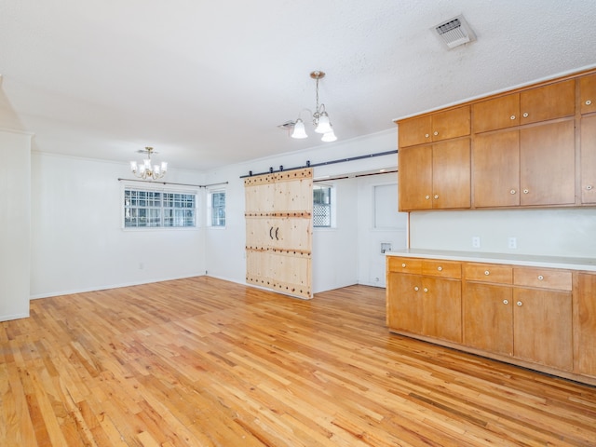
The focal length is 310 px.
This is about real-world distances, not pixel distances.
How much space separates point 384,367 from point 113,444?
2.11 meters

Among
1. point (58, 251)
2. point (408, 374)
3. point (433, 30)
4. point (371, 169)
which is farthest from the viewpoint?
point (58, 251)

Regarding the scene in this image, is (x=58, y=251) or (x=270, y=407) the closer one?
(x=270, y=407)

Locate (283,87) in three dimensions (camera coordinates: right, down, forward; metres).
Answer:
(-0.14, -1.28, 2.89)

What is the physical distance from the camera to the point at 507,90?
2.96 metres

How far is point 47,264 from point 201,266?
2989 mm

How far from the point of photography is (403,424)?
2.00 metres

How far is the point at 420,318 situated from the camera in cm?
338

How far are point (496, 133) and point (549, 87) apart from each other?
1.72 ft

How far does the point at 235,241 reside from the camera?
6.77 meters

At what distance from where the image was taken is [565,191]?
2.70 m

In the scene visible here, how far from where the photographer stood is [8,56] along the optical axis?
2.33 meters

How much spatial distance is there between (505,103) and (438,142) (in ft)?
2.24

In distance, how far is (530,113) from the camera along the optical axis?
2.86 meters

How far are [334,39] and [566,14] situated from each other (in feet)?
4.66

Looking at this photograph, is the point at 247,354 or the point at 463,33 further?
the point at 247,354

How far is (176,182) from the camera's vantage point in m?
7.19

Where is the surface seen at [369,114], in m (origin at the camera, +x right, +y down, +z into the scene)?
(0.83, -1.27, 3.59)

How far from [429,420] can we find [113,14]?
326 cm

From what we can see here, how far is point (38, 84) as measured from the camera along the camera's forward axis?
280 centimetres

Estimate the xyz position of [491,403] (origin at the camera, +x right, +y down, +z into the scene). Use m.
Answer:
(1.40, 1.31, 2.23)

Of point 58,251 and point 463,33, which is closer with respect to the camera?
point 463,33

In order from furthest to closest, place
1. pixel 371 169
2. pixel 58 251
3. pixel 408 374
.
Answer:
1. pixel 58 251
2. pixel 371 169
3. pixel 408 374
